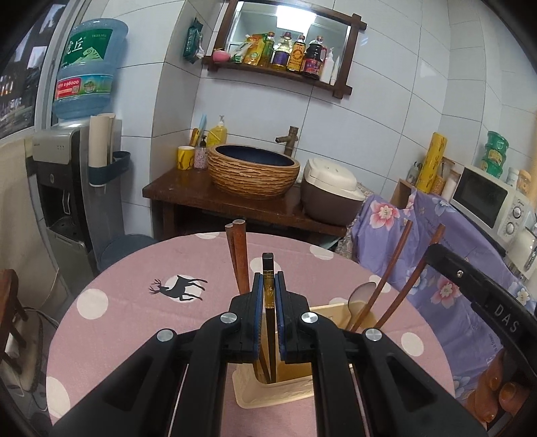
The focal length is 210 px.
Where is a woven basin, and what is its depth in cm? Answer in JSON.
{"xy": [253, 173], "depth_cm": 67.2}
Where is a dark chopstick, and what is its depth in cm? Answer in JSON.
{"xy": [267, 269], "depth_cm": 12.4}
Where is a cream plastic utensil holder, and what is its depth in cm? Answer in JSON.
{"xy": [295, 387], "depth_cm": 13.7}
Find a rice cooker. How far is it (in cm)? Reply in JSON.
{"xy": [331, 193], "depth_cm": 64.1}
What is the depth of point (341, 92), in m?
0.832
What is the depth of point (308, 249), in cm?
55.6
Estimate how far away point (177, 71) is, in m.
0.601
